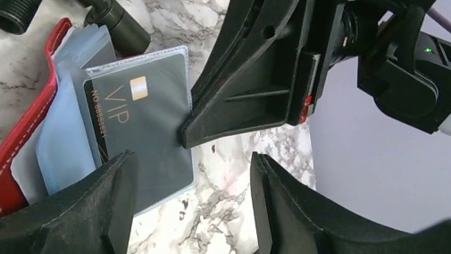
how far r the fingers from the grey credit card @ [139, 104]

~45 mm

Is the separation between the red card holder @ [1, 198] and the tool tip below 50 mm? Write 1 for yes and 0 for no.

0

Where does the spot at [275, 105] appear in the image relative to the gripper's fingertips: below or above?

above

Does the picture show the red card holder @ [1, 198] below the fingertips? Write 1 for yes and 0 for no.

1

